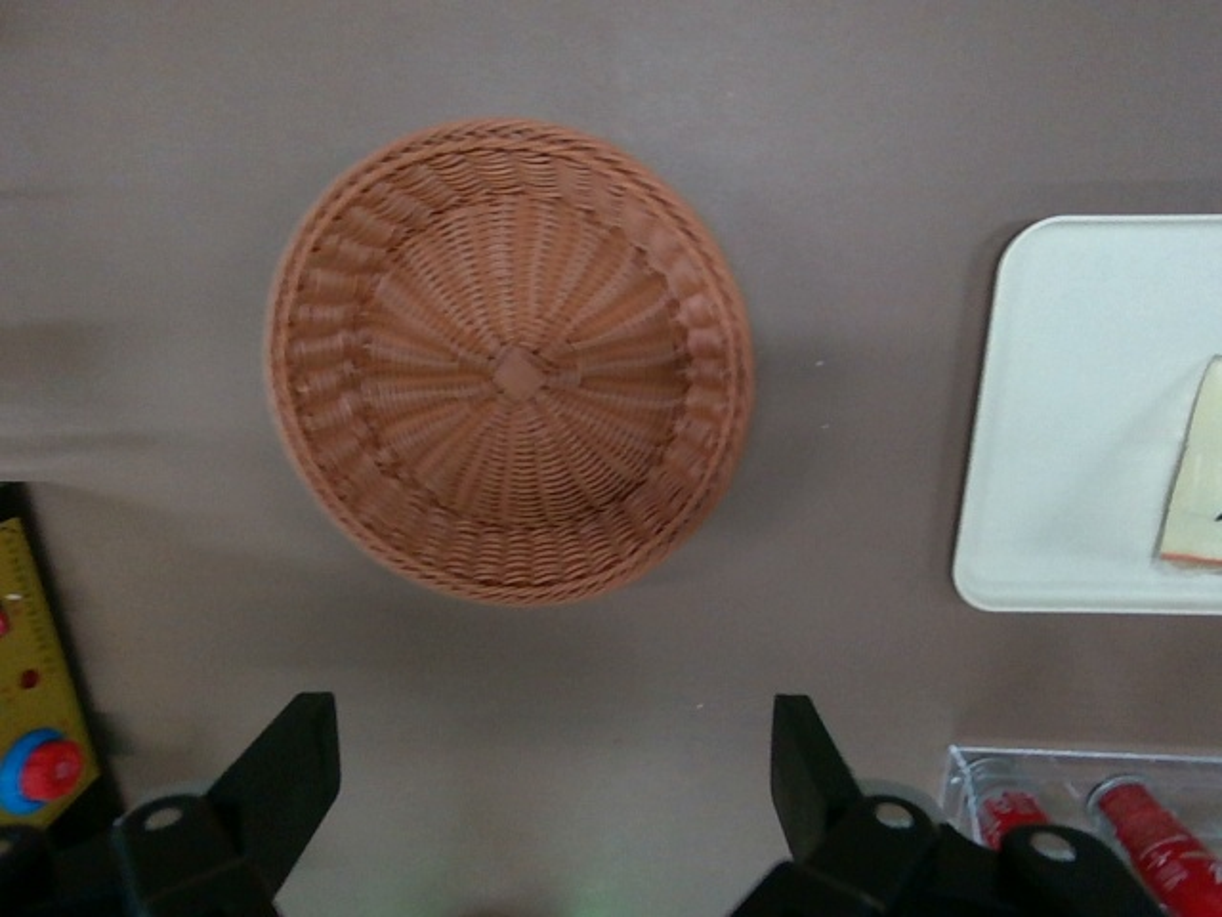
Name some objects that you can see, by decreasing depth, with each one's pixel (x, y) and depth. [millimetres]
1. clear plastic container: [1062, 782]; 564 mm
2. yellow control box: [48, 759]; 536 mm
3. red marker: [1182, 874]; 487 mm
4. brown wicker basket: [506, 360]; 479 mm
5. white plastic tray: [1104, 333]; 466 mm

